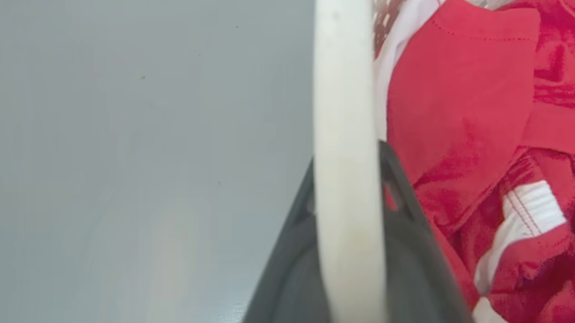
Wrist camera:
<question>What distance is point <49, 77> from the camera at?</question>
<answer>Estimated at 25.6 cm.</answer>
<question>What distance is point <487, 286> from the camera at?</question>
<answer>Estimated at 19.5 cm.</answer>
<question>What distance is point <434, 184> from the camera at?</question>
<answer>Estimated at 19.4 cm.</answer>
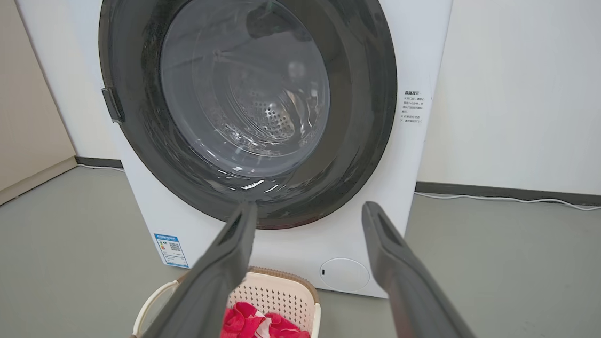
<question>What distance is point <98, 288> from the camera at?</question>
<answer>Estimated at 72.0 cm.</answer>
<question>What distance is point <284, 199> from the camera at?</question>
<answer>Estimated at 49.6 cm.</answer>
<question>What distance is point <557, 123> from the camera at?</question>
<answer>Estimated at 88.2 cm.</answer>
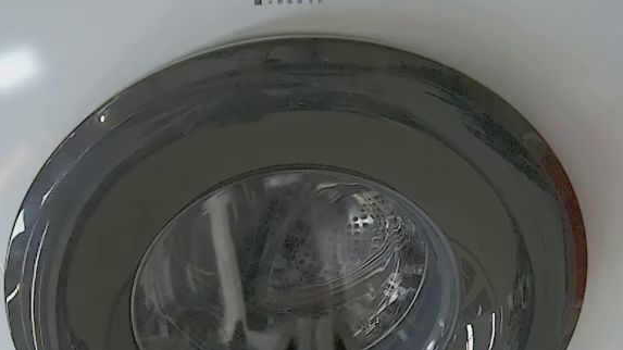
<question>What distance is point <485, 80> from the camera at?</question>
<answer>Estimated at 44.5 cm.</answer>
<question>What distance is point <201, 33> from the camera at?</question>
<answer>Estimated at 42.7 cm.</answer>
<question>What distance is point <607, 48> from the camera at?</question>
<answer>Estimated at 44.1 cm.</answer>
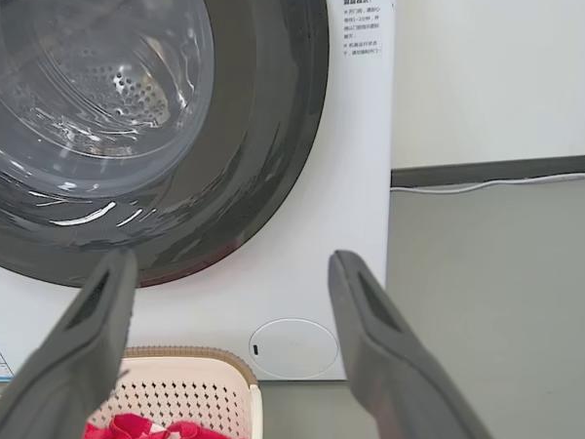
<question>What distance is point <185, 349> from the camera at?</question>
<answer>Estimated at 58.1 cm.</answer>
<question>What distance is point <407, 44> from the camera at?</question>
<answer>Estimated at 101.2 cm.</answer>
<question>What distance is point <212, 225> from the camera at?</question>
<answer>Estimated at 50.0 cm.</answer>
